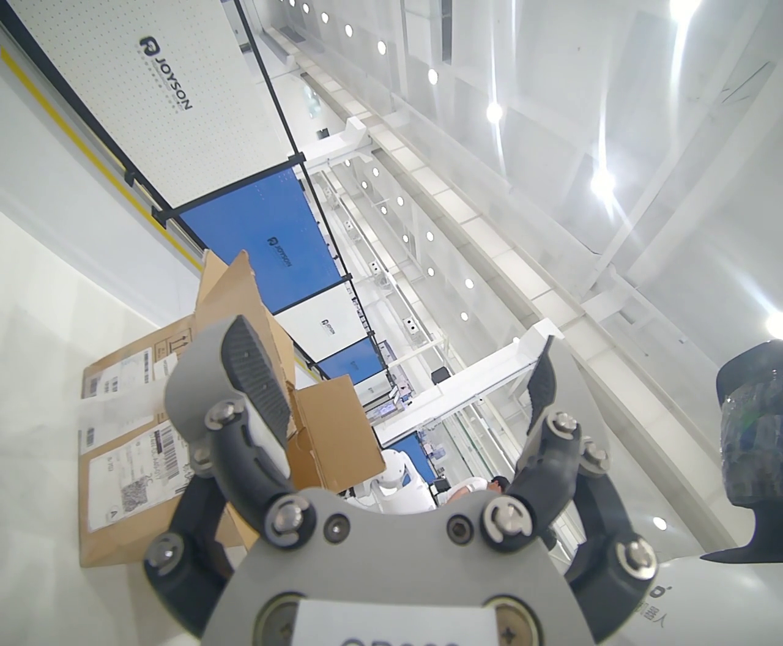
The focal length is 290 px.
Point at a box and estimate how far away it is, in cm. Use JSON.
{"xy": [333, 451], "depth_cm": 56.4}
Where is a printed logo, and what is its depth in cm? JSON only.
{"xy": [150, 48], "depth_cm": 144.1}
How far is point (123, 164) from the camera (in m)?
1.778
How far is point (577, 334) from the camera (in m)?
4.716
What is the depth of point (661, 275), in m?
3.584
